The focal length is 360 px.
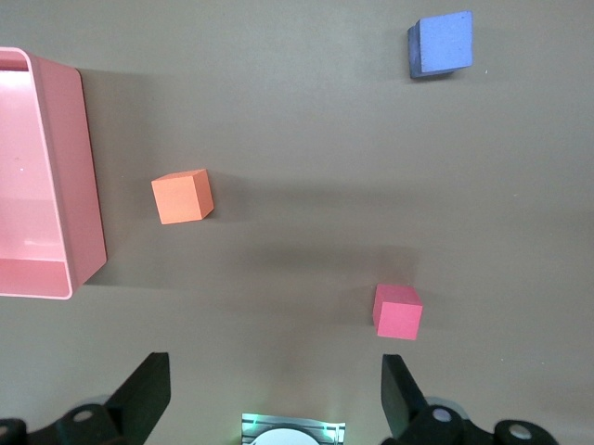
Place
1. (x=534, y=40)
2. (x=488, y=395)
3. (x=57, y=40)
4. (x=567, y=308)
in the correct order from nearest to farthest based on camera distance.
(x=534, y=40)
(x=57, y=40)
(x=567, y=308)
(x=488, y=395)

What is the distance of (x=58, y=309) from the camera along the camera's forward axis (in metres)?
0.624

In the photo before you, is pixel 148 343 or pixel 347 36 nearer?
pixel 347 36

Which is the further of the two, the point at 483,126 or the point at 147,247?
the point at 147,247

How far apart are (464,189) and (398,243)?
0.401 ft

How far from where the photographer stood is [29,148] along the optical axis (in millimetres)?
535

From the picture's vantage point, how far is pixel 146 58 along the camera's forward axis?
49.0 cm

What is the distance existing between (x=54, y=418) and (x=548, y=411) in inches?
36.56

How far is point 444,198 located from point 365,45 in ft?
0.788

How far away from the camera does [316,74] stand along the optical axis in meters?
0.483

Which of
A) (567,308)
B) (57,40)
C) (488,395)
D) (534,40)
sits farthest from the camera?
(488,395)

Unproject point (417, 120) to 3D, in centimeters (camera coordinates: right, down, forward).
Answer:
(16.2, -14.7, 49.4)

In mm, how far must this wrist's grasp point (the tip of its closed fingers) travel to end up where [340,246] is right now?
401

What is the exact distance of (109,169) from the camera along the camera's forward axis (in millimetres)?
541

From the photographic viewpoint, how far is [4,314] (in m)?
0.635

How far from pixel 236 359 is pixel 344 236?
296 mm

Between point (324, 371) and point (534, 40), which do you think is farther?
point (324, 371)

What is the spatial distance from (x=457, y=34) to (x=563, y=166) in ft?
0.829

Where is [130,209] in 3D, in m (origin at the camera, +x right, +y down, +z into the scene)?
(-0.265, -0.026, 0.559)

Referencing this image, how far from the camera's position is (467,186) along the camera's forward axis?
1.700 ft

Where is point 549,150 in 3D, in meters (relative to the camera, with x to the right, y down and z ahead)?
(0.348, -0.106, 0.496)

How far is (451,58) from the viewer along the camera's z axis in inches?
16.34

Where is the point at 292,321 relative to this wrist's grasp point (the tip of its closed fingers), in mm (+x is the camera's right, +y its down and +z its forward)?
(-2, 97, 439)

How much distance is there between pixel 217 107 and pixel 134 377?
441 mm

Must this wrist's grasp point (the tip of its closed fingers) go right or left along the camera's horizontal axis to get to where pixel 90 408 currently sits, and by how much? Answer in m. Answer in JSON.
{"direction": "left", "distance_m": 0.052}

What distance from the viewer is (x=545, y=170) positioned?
50.5cm

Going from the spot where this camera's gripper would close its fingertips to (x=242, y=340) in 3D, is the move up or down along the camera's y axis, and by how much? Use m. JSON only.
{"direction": "down", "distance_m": 0.136}
